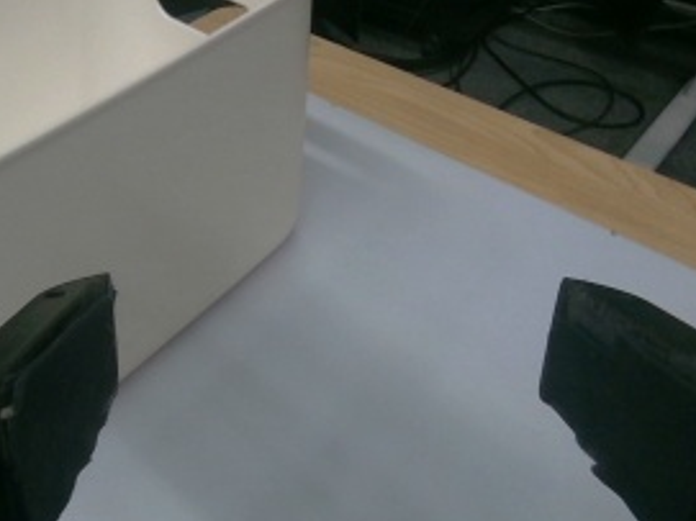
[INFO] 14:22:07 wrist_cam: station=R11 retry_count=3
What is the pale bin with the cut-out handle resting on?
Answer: The pale bin is on the table's light grey-blue surface.
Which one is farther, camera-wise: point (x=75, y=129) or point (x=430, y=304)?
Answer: point (x=430, y=304)
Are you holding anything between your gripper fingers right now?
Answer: No, there is nothing between my gripper fingers.
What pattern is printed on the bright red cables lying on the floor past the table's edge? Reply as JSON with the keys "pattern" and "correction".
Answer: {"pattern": null, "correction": "The cables on the floor are dark, not bright red, and no printed pattern can be seen on them."}
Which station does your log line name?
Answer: Station R11
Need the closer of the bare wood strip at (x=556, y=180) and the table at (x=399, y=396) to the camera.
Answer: the table
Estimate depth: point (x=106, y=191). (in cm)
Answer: 17.0 centimetres
